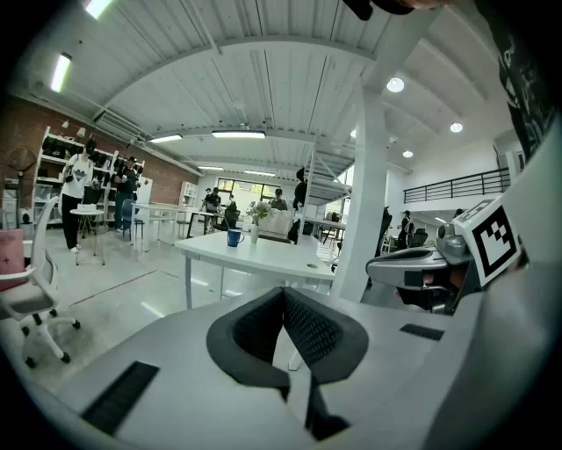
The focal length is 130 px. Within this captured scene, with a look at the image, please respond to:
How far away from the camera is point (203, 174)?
5.019 metres

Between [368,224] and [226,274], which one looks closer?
[368,224]

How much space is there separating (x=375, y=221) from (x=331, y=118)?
236.8cm

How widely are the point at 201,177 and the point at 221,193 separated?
1.343 meters

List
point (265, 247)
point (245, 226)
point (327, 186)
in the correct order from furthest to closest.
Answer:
point (245, 226) → point (327, 186) → point (265, 247)

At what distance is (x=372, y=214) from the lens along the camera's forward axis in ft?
3.800

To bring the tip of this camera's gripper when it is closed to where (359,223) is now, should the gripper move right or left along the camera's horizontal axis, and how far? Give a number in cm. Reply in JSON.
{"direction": "right", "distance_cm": 74.4}

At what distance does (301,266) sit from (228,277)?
1.784 meters

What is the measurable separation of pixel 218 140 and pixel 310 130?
2.931 metres

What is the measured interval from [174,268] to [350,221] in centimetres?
259.8

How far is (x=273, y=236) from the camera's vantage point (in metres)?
2.375

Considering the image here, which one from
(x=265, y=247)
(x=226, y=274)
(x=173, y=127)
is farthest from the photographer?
(x=173, y=127)

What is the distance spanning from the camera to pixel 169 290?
4.057 ft

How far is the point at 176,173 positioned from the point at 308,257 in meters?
6.458

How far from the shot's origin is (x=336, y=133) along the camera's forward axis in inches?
103.00

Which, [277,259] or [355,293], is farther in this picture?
[355,293]

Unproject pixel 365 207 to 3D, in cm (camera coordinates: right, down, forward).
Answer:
(82.0, -16.5, 116.4)

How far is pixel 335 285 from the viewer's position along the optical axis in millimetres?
1356

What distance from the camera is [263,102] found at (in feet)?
6.698

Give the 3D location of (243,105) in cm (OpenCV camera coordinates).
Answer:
(-66.1, -210.6, 182.3)

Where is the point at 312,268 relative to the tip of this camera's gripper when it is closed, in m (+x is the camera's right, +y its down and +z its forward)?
(0.153, 0.176, 0.560)

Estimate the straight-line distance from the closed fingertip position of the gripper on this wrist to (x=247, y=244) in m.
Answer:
0.850

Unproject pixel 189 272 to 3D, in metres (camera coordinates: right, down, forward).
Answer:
(-0.556, 0.291, 0.685)

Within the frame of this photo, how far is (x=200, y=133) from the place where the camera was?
2939 mm

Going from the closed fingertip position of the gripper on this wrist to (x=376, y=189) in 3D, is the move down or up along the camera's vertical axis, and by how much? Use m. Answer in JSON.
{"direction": "up", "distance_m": 0.409}

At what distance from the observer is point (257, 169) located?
5.063 m

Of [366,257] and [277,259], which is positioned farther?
[366,257]
